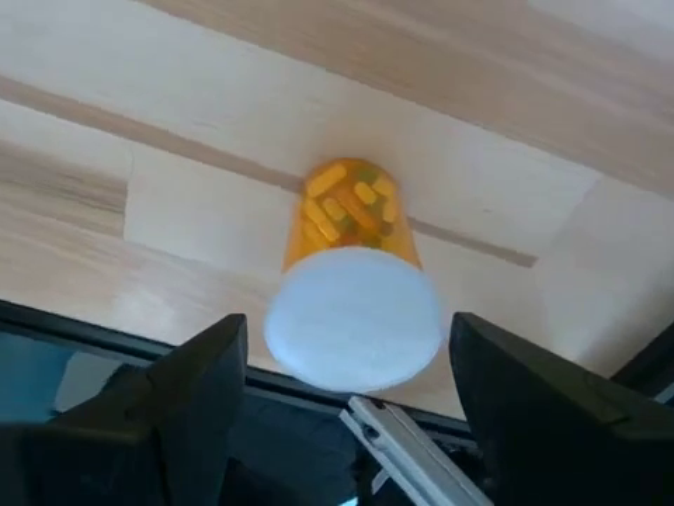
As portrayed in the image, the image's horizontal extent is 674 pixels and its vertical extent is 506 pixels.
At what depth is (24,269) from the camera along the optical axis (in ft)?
0.61

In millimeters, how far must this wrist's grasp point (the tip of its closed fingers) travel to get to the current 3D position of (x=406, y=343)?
15

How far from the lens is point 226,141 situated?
0.507ft

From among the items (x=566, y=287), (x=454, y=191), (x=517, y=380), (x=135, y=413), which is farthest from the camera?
(x=566, y=287)

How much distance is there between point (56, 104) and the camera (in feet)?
0.48

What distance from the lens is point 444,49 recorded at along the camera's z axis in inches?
5.43

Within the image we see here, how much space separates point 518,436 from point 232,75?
12.5 centimetres

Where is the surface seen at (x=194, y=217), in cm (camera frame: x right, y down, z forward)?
(-5.5, -1.4, 17.2)

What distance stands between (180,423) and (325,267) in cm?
4.7

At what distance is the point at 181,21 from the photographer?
132 mm

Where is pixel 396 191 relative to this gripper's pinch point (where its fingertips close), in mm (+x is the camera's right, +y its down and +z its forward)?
(17, -40, 52)

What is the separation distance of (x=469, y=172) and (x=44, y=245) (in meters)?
0.17

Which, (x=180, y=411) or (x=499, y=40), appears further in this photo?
(x=499, y=40)

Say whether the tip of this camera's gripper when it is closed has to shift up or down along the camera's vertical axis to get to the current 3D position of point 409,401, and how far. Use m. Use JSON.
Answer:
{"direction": "down", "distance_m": 0.058}

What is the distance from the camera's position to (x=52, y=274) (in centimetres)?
18.8

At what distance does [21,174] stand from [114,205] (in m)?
0.03

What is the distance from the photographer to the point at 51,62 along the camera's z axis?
13.8cm

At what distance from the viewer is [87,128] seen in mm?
151

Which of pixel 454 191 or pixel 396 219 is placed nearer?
pixel 396 219

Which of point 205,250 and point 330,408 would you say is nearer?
point 205,250

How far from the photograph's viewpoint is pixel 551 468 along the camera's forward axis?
0.07 metres

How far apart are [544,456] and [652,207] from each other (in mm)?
133

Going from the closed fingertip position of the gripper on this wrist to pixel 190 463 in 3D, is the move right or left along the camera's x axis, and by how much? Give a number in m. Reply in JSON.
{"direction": "left", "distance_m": 0.028}

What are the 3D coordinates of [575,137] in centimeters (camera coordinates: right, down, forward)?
(7.8, -3.8, 15.4)

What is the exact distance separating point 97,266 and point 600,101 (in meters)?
0.20

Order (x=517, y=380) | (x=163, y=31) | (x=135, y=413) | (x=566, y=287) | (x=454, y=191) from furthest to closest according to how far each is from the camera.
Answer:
(x=566, y=287)
(x=454, y=191)
(x=163, y=31)
(x=517, y=380)
(x=135, y=413)

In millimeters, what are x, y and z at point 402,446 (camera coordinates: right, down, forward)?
(31, 93, 220)
